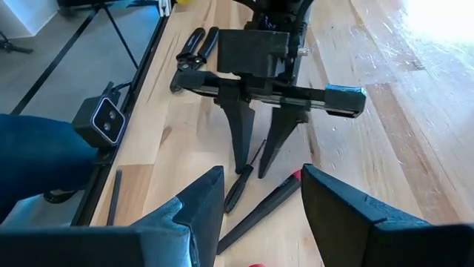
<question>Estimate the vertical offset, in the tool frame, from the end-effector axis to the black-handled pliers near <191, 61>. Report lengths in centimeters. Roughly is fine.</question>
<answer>Up: 3cm.</answer>
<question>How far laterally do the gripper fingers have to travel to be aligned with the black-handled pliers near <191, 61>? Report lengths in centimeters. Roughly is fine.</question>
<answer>Left: 9cm.</answer>
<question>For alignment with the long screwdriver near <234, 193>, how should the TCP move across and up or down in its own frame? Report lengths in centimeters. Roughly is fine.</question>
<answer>Left: 2cm, down: 8cm.</answer>
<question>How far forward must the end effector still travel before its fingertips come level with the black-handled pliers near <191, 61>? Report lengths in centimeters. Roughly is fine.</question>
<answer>Around 30cm.</answer>
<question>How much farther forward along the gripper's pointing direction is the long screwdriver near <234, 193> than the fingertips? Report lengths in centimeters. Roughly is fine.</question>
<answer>Around 11cm.</answer>
